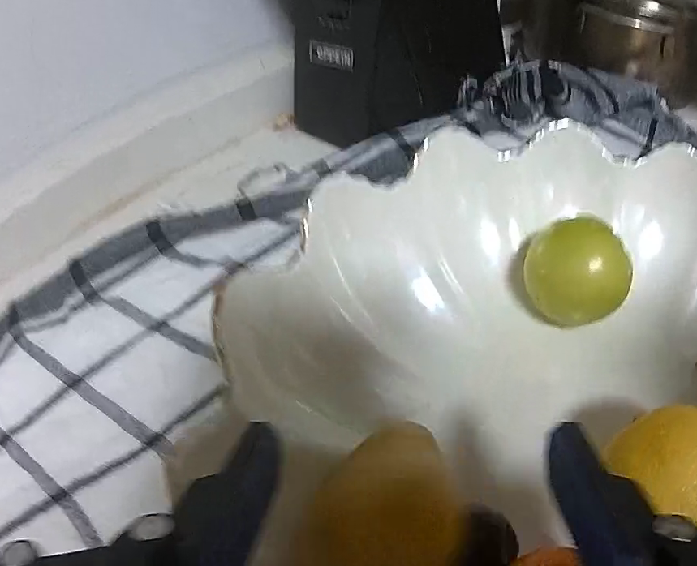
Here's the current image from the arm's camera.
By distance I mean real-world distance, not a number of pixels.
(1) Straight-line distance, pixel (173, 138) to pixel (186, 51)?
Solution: Roughly 6.5 centimetres
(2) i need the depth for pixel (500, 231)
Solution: Roughly 22.3 centimetres
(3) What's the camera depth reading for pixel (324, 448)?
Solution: Roughly 16.3 centimetres
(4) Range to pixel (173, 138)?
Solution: Roughly 33.6 centimetres
